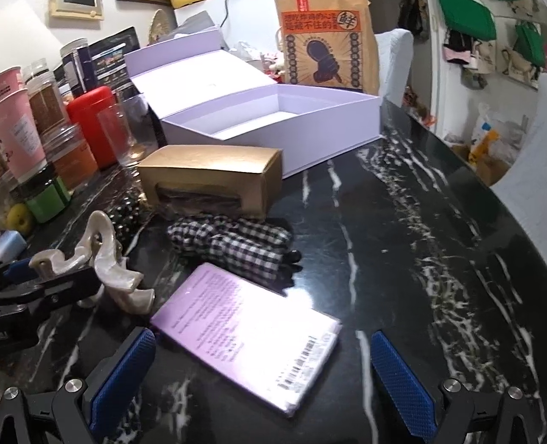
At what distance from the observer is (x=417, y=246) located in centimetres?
16.4

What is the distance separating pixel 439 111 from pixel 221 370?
7.368ft

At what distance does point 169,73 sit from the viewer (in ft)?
1.438

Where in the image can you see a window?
(201,201)

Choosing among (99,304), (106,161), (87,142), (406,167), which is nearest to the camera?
(99,304)

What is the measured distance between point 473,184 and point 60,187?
549 millimetres

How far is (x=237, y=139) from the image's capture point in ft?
0.688

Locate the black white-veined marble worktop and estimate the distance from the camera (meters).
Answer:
(417,226), 0.180 meters

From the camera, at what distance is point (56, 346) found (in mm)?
128

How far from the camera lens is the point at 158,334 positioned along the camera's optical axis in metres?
0.135

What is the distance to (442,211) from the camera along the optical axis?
0.626 feet

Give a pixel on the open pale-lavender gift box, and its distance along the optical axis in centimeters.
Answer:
(311, 141), 25.8 centimeters

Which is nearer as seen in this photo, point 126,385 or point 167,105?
point 126,385

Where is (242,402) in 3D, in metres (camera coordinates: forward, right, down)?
(0.100, -0.014, 0.084)

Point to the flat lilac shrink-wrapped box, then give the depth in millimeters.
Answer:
(247,336), 116 millimeters

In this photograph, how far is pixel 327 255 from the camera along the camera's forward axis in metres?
0.169

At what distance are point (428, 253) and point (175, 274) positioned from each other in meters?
0.179

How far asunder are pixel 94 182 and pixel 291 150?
344mm

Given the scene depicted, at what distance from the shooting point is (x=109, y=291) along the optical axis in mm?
128

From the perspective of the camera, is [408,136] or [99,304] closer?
[99,304]

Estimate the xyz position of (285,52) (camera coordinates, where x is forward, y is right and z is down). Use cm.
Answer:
(40.2, 2.5, -30.9)

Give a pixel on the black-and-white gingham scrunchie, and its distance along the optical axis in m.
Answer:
[235, 238], 0.161 m
